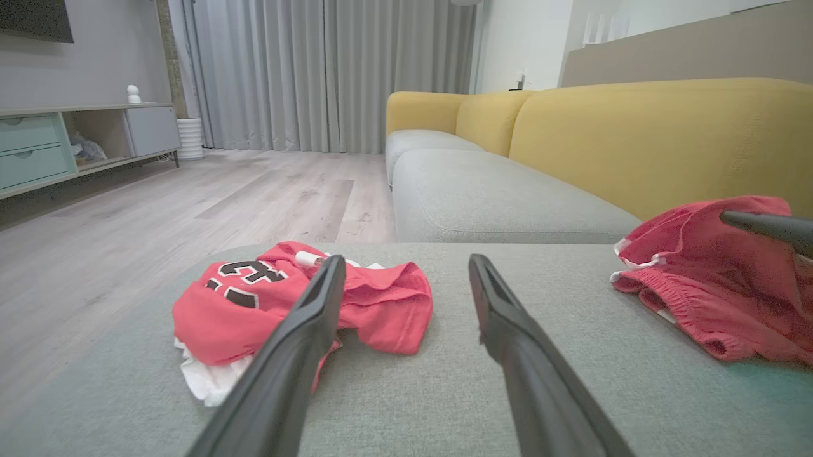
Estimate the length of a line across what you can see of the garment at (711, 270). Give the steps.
Real span ≈ 13.2 cm
Edge pixels: (711, 201), (711, 355)
Span in the image = 355 − 201 = 154 px
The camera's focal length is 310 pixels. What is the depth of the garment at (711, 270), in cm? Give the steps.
Depth = focal length × real span ÷ span in the image = 310 × 13.2 ÷ 154 = 26.6 cm
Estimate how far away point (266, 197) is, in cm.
187.4
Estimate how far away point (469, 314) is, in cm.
29.5
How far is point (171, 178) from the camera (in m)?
2.214
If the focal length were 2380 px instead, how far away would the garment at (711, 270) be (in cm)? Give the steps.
Depth = focal length × real span ÷ span in the image = 2380 × 13.2 ÷ 154 = 204.0 cm
